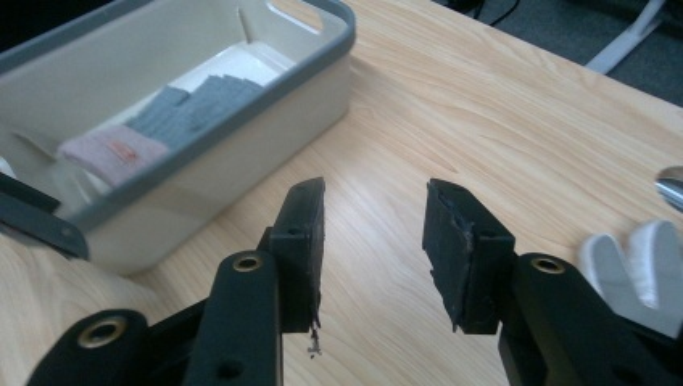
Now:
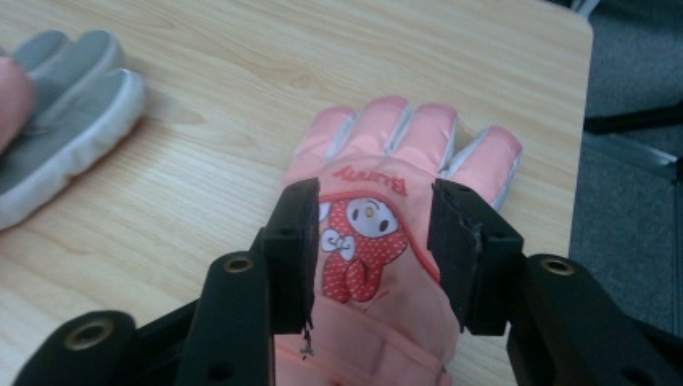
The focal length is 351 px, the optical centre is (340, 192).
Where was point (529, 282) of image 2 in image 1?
on the gripper
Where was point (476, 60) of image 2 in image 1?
out of view
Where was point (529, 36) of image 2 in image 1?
out of view
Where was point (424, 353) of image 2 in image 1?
out of view
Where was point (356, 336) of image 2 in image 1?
out of view
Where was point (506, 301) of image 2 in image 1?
on the gripper
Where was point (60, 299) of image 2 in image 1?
out of view
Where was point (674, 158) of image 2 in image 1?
out of view
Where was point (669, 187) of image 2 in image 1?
out of view
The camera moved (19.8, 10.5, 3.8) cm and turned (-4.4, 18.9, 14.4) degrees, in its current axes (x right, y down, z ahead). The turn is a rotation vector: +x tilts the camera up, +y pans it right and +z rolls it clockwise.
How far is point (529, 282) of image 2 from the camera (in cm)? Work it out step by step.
Match in image 1: it moves with the camera, so can't triangulate
Estimated depth: about 6.5 cm
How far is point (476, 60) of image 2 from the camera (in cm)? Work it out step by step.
Match in image 1: out of view, so can't triangulate
Estimated depth: about 26.3 cm
